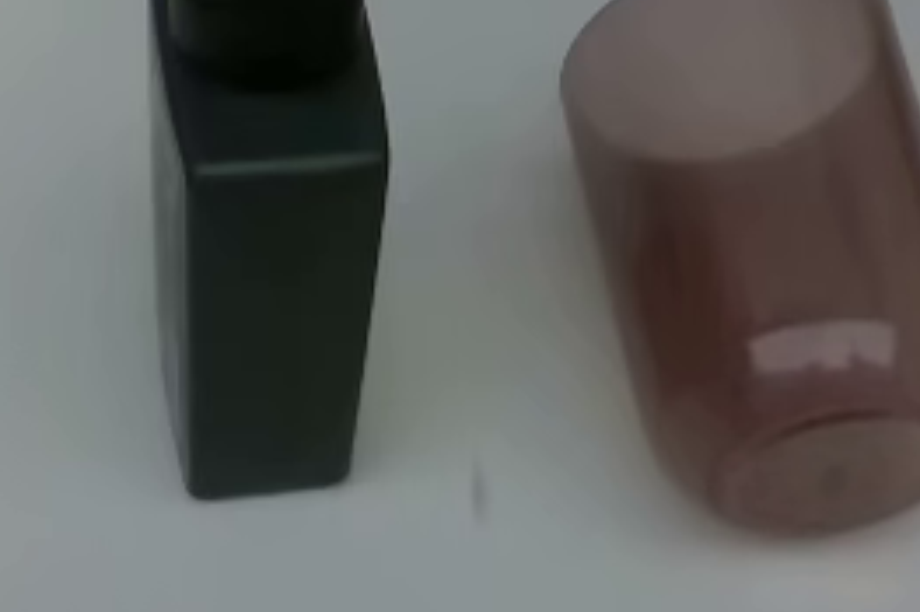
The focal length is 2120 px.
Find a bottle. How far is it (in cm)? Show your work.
Pixel: (264, 68)
Opposite edges: (156, 149), (387, 143)
Size in pixels = √((387 − 156)² + (149 − 143)²) = 231 px
Actual size ≈ 3.6 cm
Depth = focal length × actual size ÷ size in pixels = 2120 × 3.6 ÷ 231 = 33.0 cm
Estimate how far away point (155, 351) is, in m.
0.438
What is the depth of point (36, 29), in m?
0.493
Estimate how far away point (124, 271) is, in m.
0.451
